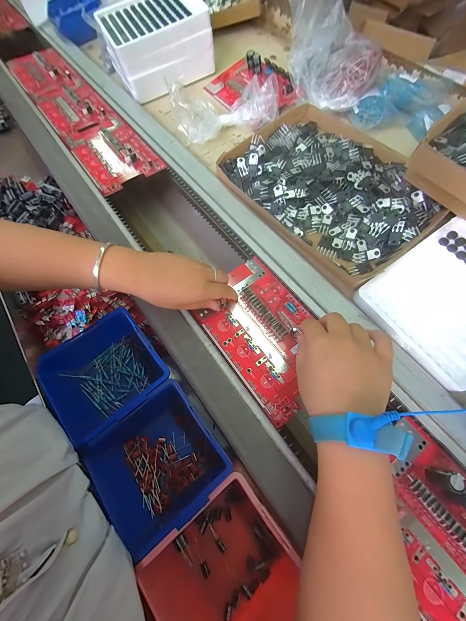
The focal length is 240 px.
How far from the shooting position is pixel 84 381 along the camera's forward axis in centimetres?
33.3

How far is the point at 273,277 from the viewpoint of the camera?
350mm

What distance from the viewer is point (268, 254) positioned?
355 mm

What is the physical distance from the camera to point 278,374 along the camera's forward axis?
0.293 m

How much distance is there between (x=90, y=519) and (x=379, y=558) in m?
0.236

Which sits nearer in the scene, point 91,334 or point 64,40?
point 91,334

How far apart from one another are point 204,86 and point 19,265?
575mm

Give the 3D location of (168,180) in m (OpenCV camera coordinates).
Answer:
(-0.148, -0.299, 0.556)

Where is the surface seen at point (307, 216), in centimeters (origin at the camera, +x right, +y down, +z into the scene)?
(11.5, -14.3, 37.1)

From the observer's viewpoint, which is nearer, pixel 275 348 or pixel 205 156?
pixel 275 348

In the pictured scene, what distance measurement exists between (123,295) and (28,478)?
0.837 ft

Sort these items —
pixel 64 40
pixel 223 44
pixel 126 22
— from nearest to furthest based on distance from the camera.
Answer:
1. pixel 126 22
2. pixel 223 44
3. pixel 64 40

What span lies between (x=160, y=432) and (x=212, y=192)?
0.370 meters

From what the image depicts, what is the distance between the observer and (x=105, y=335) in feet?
1.088

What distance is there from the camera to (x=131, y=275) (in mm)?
259

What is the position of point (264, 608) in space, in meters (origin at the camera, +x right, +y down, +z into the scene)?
(0.030, 0.280, 0.227)

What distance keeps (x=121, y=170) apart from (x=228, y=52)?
0.455 meters

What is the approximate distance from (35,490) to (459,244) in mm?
535

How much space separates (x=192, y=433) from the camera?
1.026ft

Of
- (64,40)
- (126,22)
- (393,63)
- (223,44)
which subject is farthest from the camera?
(64,40)

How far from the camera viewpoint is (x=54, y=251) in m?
0.254

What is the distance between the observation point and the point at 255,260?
36.4 centimetres
